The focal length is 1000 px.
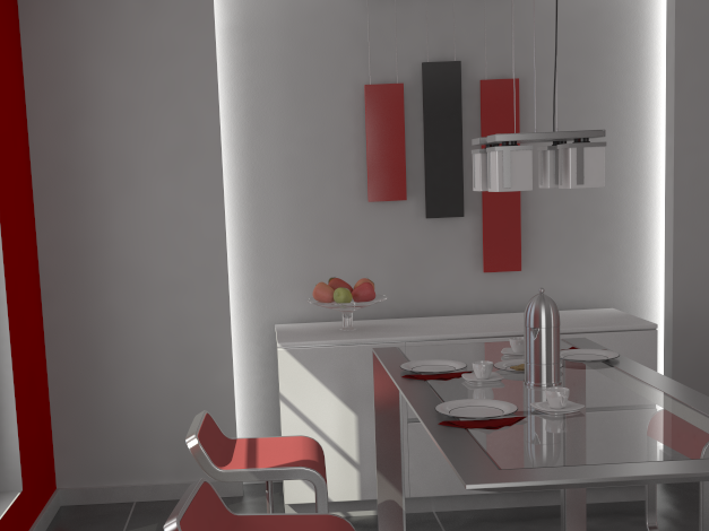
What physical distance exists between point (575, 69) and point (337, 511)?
2595mm

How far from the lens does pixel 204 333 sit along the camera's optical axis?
5.10 m

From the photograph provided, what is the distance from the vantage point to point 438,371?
3.24m

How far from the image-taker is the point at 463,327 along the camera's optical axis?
195 inches

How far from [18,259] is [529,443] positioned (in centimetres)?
301

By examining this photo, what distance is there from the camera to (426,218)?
538 centimetres

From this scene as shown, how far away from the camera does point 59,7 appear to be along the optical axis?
4.90 m

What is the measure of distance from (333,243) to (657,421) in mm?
2999

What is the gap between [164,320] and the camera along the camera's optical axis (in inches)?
200

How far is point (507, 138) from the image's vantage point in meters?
2.76

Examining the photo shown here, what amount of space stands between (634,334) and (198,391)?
2176mm

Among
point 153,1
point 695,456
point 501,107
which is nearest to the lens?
point 695,456

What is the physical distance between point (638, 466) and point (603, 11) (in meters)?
3.73

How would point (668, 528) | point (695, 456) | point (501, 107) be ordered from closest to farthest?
point (695, 456) < point (668, 528) < point (501, 107)

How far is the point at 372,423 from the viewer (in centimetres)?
474

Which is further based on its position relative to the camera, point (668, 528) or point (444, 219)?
point (444, 219)

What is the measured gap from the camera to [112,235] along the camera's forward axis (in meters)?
5.02

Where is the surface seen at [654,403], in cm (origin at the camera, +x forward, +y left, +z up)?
(270, -80, -37)

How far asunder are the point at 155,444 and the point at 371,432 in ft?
3.89

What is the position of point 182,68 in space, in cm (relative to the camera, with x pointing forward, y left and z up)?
(498, 85, 98)

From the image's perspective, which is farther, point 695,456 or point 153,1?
point 153,1

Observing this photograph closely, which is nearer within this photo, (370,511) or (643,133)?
(370,511)

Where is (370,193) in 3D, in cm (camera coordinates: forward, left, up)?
(528, -8, 37)
